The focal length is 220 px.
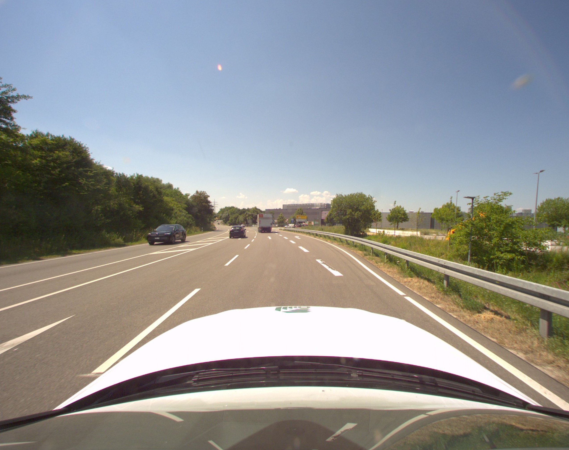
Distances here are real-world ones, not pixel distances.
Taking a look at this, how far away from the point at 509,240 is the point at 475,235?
214 centimetres

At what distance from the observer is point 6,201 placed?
43.7 feet

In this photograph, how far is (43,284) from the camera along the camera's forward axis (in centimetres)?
591

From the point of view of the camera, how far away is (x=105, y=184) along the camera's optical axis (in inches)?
810

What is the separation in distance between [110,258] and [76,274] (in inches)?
147

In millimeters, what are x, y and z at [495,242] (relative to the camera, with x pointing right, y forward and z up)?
(13100, 13075, -1047)

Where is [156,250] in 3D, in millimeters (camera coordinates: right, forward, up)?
(-8088, 13932, -1581)

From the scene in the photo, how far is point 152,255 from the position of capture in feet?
37.6

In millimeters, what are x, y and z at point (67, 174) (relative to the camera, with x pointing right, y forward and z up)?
(-15689, 16106, 3580)

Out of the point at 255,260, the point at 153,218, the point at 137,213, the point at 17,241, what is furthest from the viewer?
the point at 153,218

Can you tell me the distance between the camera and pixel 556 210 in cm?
5805

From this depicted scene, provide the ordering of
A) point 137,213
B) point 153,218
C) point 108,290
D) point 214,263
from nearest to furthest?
point 108,290
point 214,263
point 137,213
point 153,218

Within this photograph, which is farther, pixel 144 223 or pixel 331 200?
pixel 331 200

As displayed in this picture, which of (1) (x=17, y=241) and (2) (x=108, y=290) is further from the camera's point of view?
(1) (x=17, y=241)

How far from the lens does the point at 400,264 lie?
22.4 feet

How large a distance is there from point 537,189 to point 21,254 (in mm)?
53541

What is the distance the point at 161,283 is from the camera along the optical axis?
5876mm

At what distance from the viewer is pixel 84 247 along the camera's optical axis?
50.1 feet

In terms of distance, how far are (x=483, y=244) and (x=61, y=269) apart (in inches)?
885

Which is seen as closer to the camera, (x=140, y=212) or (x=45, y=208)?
(x=45, y=208)

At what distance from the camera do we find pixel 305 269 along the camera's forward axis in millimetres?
7408

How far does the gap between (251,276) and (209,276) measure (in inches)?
48.3

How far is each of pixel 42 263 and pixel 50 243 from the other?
5623 millimetres
